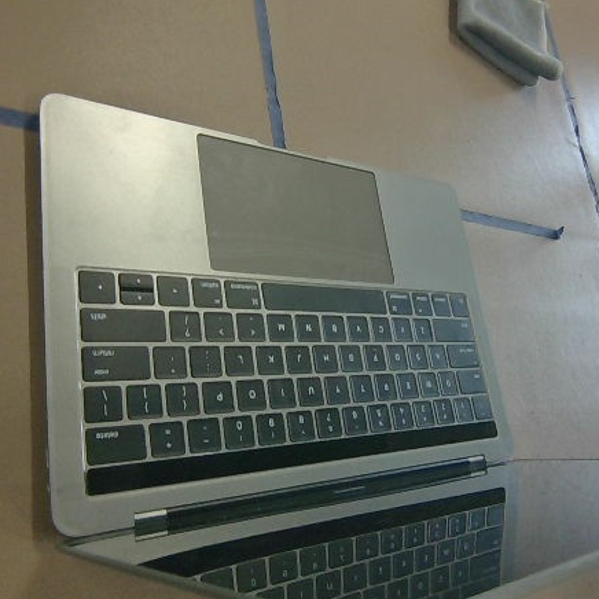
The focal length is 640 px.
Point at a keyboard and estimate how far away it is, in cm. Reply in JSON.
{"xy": [215, 378], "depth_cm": 33.3}
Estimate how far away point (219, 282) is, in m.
0.35
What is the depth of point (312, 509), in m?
0.34
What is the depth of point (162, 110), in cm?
37.5
